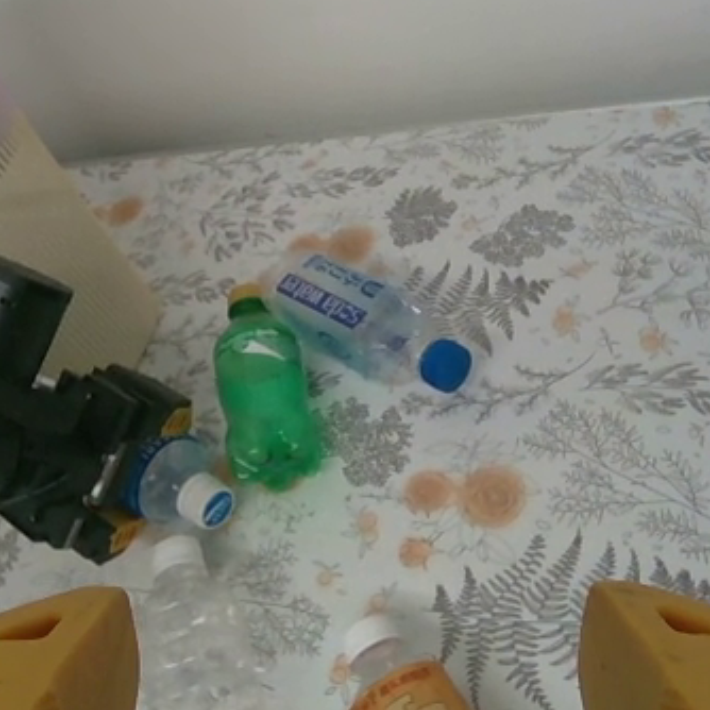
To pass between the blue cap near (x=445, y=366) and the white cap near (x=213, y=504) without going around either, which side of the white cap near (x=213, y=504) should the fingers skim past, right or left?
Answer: Right
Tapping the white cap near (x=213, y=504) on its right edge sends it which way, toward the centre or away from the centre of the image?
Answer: Away from the centre
